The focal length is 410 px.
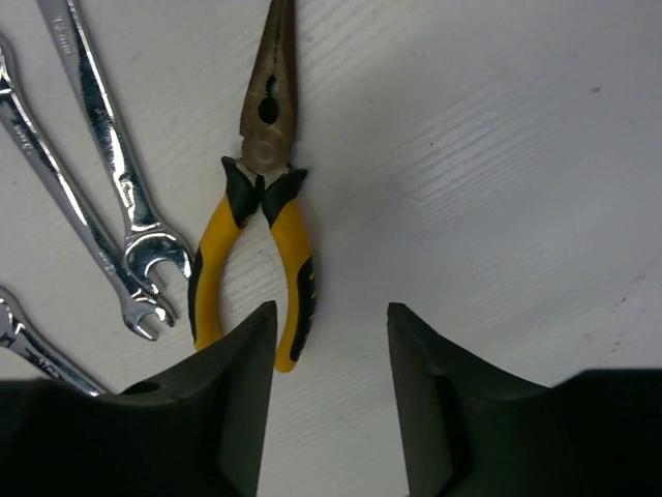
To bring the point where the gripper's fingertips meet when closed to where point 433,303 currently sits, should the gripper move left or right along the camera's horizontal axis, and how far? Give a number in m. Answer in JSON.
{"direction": "right", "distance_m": 0.047}

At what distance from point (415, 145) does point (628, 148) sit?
8.2cm

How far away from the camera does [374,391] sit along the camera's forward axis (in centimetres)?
21.1

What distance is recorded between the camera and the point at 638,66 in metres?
0.145

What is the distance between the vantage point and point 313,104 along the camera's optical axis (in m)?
0.156

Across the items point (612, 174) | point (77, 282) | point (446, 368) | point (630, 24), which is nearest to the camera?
point (446, 368)

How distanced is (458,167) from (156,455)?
144 mm

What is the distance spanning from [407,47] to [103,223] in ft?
0.483

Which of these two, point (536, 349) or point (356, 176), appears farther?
point (536, 349)

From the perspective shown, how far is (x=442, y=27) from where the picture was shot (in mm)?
143

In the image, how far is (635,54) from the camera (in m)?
0.143

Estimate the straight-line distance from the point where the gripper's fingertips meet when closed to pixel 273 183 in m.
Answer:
0.055

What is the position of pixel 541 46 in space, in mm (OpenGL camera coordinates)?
(74, 73, -144)

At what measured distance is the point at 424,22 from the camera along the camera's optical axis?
0.143 meters

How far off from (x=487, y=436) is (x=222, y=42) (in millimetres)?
153

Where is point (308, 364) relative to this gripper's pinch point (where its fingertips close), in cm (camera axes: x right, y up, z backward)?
(-1.2, -3.4, -5.7)

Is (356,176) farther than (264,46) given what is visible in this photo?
Yes

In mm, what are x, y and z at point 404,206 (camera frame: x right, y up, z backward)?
(29, 19, -170)

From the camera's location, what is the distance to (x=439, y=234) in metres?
0.174

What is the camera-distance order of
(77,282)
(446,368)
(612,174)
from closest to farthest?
1. (446,368)
2. (612,174)
3. (77,282)

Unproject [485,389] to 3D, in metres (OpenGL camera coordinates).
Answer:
(0.026, -0.024, -0.071)

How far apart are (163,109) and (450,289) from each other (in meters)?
0.143

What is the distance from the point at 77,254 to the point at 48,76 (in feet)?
0.252

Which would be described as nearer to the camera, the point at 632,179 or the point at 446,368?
the point at 446,368

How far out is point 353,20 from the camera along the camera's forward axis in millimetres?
144

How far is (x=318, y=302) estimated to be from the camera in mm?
191

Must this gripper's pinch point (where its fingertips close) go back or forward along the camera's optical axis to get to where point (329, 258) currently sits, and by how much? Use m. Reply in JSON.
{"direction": "forward", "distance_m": 0.033}
